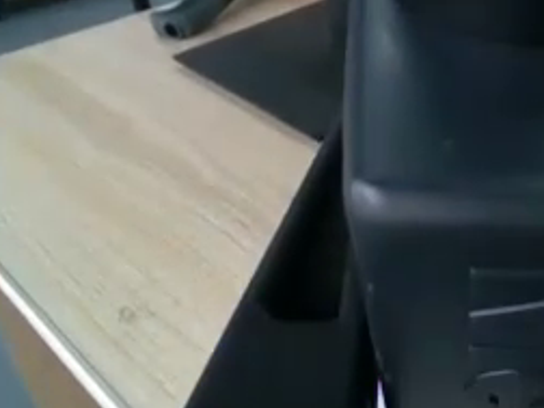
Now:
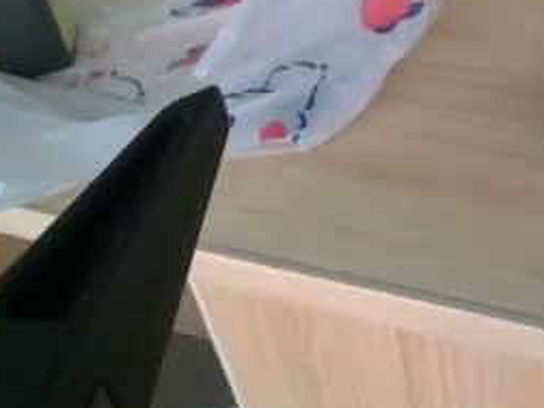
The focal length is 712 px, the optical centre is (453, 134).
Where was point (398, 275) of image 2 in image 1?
out of view
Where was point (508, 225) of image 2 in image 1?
out of view
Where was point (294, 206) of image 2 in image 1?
out of view
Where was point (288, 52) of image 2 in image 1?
out of view
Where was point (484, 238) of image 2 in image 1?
out of view
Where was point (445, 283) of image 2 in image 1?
out of view
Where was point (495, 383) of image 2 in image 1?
out of view
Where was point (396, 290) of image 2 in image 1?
out of view
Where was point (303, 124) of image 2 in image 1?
out of view
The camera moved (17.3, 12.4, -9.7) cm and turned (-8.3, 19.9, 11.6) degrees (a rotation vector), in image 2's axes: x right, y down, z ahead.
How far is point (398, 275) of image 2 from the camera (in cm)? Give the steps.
Same point in image 1: out of view, so can't triangulate
Depth ≈ 25.7 cm
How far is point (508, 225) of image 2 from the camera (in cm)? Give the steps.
Same point in image 1: out of view, so can't triangulate
Depth ≈ 27.3 cm
